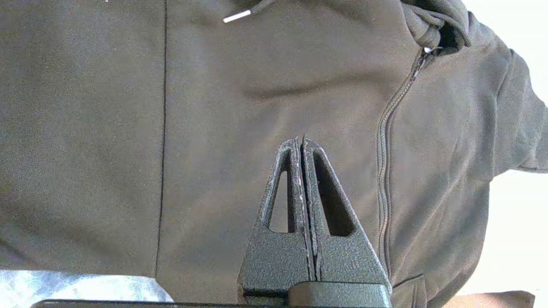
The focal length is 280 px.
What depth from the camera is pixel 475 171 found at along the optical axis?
0.416 m

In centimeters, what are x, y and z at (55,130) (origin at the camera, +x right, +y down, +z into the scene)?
(-13.9, -1.6, 17.2)

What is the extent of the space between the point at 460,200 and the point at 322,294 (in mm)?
437

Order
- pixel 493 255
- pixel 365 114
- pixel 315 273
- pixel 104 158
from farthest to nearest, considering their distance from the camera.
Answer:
pixel 493 255 → pixel 365 114 → pixel 104 158 → pixel 315 273

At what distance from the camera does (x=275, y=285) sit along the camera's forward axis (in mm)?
66

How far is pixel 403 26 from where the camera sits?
0.253 metres

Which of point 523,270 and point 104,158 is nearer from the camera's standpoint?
point 104,158

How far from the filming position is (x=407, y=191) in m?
0.357

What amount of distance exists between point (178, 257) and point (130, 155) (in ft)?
0.281

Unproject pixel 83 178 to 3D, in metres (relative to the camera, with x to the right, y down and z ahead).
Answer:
(-0.126, 0.015, 0.179)

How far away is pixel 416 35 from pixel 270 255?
0.282 meters

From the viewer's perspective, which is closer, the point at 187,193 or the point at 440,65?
the point at 187,193

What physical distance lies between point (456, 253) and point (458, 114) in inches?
8.17

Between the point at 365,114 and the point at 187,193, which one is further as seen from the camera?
the point at 365,114

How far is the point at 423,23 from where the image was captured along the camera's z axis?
26.9 cm

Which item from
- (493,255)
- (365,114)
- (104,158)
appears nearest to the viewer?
(104,158)

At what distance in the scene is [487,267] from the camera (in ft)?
1.886

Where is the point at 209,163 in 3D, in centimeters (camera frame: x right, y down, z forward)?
(-5.3, 0.6, 22.1)

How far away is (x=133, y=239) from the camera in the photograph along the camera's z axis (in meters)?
0.192

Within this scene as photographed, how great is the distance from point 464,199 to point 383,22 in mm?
313

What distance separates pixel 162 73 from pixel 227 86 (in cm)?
5.0

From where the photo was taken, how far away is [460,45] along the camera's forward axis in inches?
11.63

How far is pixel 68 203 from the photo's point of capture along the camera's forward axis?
0.177 meters
